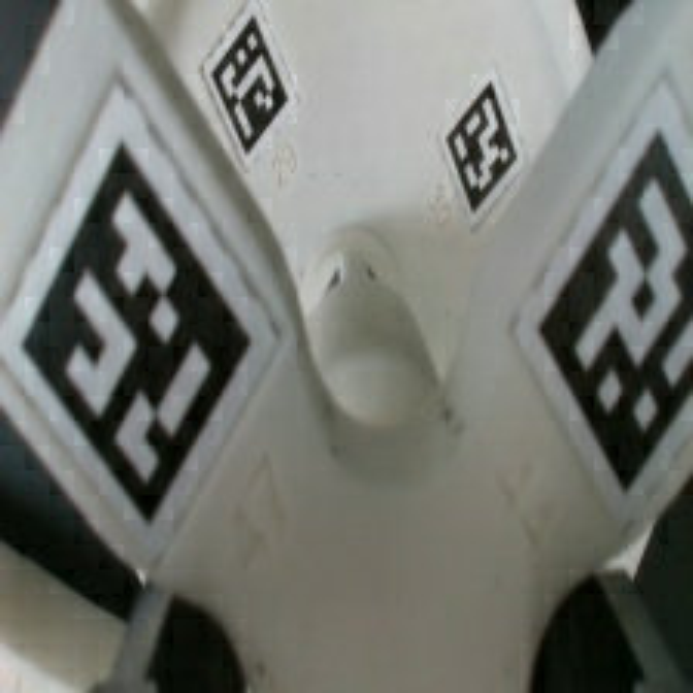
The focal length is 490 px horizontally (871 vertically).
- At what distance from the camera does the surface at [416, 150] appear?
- Approximately 18.8 centimetres.
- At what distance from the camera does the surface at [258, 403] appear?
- Approximately 6.2 centimetres.
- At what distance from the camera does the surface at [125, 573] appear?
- Approximately 21.2 centimetres.
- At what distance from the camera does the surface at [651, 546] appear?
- Approximately 22.4 centimetres.
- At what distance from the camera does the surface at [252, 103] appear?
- Approximately 18.2 centimetres.
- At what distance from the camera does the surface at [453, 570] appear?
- Approximately 7.1 centimetres.
